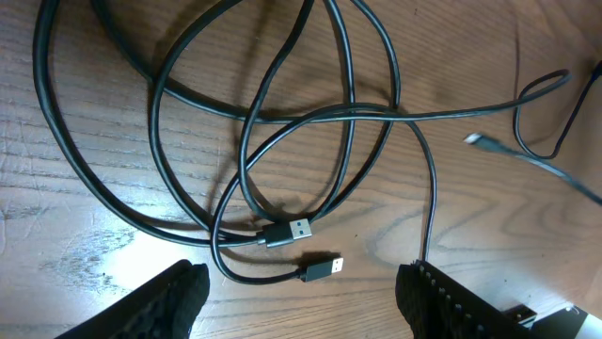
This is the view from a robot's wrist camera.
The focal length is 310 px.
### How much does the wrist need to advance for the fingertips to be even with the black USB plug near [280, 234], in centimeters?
about 8.6 cm

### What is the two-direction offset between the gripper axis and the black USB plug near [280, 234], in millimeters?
14 mm to the left, 50 mm down

